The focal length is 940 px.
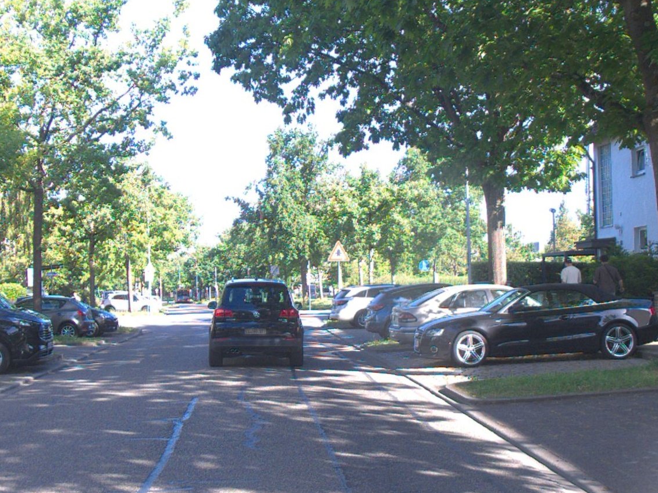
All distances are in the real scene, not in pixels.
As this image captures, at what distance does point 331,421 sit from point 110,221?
29.3m

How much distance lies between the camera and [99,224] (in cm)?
3926

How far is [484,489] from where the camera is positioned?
23.4 feet

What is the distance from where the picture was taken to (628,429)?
31.3 ft

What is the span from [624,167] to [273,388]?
998 inches

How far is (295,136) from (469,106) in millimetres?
42485

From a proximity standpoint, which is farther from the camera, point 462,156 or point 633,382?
point 462,156

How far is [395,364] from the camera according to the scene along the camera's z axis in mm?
18544

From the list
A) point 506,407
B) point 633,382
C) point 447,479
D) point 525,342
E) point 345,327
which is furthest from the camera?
point 345,327

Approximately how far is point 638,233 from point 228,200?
37790mm

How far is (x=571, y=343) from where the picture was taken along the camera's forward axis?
1722 cm

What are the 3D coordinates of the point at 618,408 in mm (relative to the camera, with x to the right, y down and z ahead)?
(3364, 1798, 10999)

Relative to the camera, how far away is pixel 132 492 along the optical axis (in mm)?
7185

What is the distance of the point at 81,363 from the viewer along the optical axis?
855 inches

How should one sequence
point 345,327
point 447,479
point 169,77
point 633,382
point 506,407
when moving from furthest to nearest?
point 345,327
point 169,77
point 633,382
point 506,407
point 447,479

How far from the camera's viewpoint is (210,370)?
17124 millimetres

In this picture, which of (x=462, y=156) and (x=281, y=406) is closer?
(x=281, y=406)

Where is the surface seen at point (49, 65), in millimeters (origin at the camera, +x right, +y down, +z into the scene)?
(-7575, -4674, 25402)

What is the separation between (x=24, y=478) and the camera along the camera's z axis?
25.6 feet

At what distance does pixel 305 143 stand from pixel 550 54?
49.3m

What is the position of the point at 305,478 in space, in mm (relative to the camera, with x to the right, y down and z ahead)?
(-192, 1789, 7544)

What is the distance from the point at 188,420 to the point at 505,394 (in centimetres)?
433

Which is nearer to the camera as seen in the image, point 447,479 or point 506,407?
point 447,479
